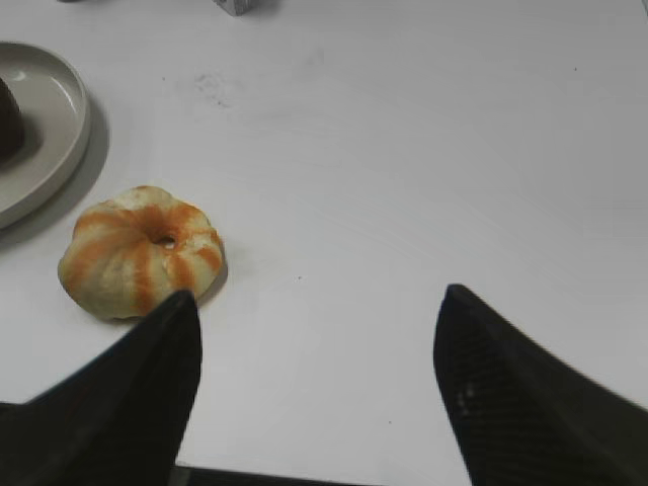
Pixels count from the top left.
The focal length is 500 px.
Q1. Give the depth of the spot at pixel (31, 336) relative to the camera. Answer in millimeters. Digits only.
A1. 343

Q2. depth from camera for the spot at pixel (74, 390)
Answer in millimeters. Digits only.
A2. 77

Q3. How far is the spot at pixel (111, 438) from me, looking through this camera? Answer in millimeters. Digits only.
A3. 71

Q4. How do the spot at pixel (320, 69) and the spot at pixel (25, 422) compare, which is closer to the camera?
A4. spot at pixel (25, 422)

Q5. Report the depth value at the spot at pixel (153, 455). Answer in millimeters. Digits only.
A5. 90

